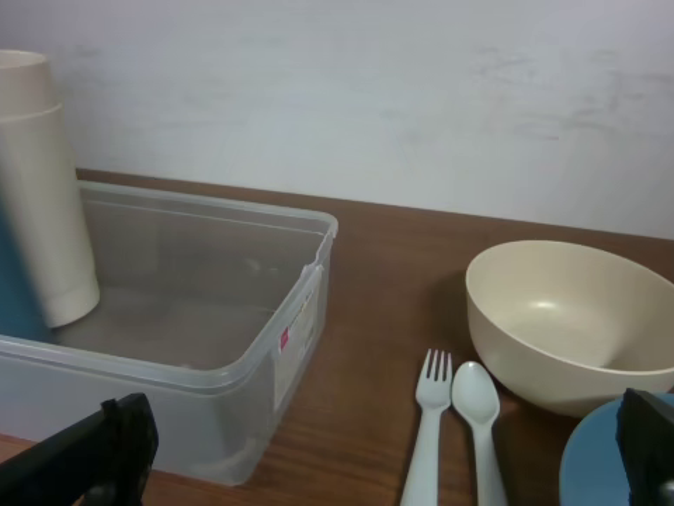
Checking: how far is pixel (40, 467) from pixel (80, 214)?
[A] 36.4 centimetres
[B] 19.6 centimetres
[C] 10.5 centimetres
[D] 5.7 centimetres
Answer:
[A] 36.4 centimetres
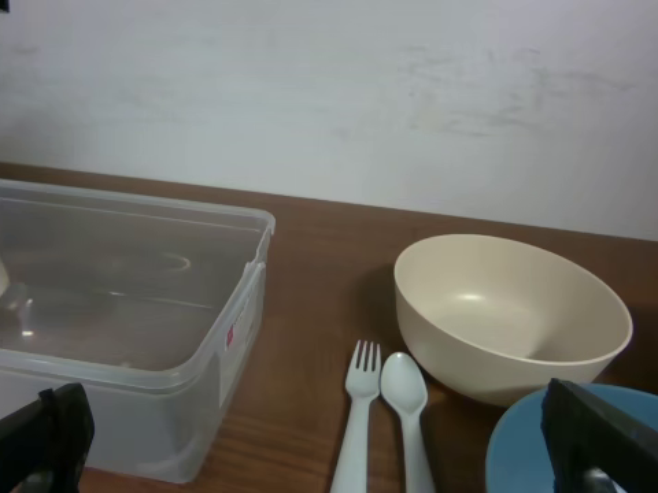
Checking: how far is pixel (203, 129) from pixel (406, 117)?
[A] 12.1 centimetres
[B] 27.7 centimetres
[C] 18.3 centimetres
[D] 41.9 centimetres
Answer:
[B] 27.7 centimetres
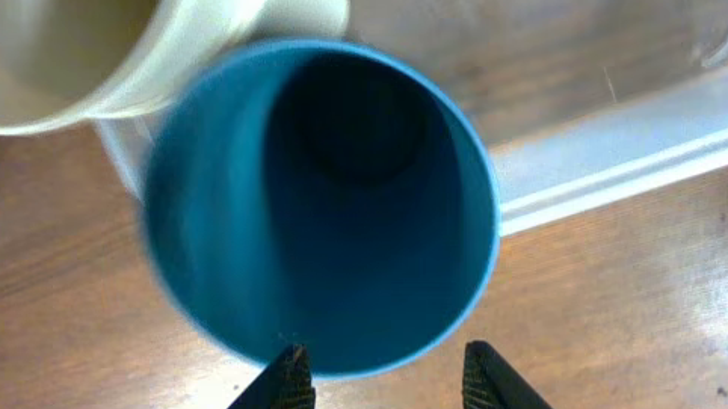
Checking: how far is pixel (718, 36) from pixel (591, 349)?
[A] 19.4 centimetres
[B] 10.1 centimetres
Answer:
[A] 19.4 centimetres
